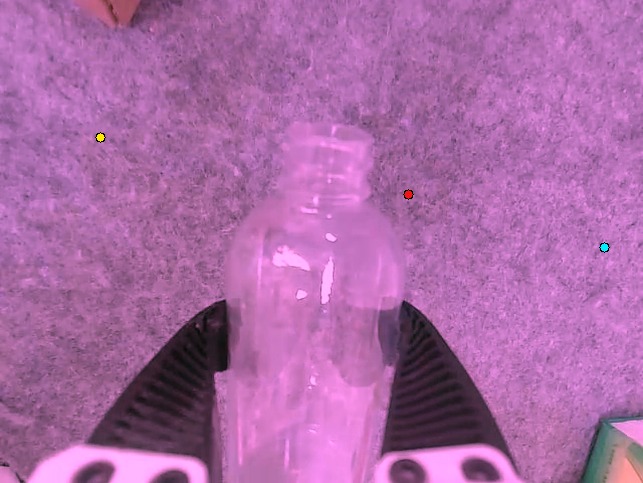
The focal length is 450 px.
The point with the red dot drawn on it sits 8.6 inches from the camera.
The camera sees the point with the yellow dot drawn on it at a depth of 6.9 inches.
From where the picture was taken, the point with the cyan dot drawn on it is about 10.5 inches away.
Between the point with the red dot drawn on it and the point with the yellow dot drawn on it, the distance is 5.3 inches.
